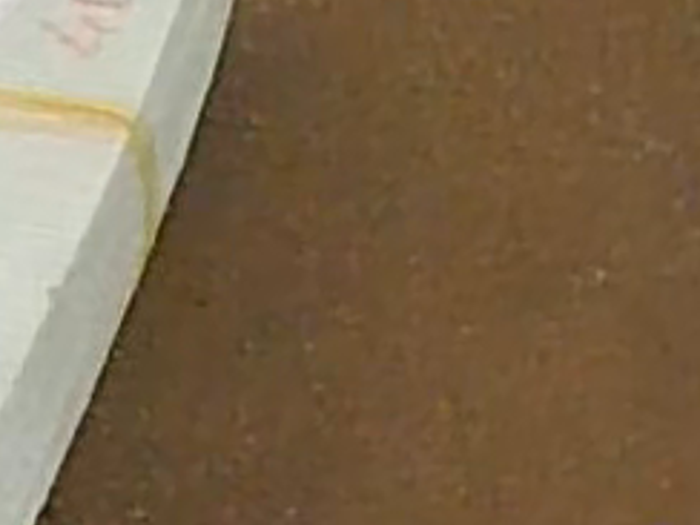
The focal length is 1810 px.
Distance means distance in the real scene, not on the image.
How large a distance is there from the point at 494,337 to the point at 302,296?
47 millimetres

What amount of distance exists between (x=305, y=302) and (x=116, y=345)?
4.8 cm

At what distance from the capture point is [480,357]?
17.14 inches

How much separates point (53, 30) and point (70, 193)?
48 millimetres

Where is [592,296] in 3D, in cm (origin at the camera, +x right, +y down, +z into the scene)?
(5.9, 0.8, 44.8)

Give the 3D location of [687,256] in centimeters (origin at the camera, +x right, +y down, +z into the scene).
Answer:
(8.4, -0.2, 45.5)

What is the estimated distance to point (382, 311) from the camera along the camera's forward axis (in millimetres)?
442

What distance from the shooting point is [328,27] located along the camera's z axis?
493 mm

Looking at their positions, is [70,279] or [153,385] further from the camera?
[153,385]

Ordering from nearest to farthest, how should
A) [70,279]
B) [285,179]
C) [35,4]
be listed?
[70,279] < [35,4] < [285,179]

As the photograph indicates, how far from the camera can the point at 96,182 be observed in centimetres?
38.1

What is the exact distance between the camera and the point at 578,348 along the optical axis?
1.438 feet

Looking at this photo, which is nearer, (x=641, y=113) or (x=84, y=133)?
(x=84, y=133)

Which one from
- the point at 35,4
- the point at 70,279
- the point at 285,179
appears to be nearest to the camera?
the point at 70,279

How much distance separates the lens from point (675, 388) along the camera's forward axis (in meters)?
0.43

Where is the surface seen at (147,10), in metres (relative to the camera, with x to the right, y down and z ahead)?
(-0.046, -0.058, 0.410)

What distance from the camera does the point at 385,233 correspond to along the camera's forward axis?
456 millimetres

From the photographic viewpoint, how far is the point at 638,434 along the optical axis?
0.42 m

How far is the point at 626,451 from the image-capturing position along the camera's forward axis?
0.42 m

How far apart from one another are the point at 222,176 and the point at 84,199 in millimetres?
83

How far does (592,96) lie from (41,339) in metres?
0.19

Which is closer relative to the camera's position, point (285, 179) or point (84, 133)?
point (84, 133)

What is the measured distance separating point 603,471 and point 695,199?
3.36 inches
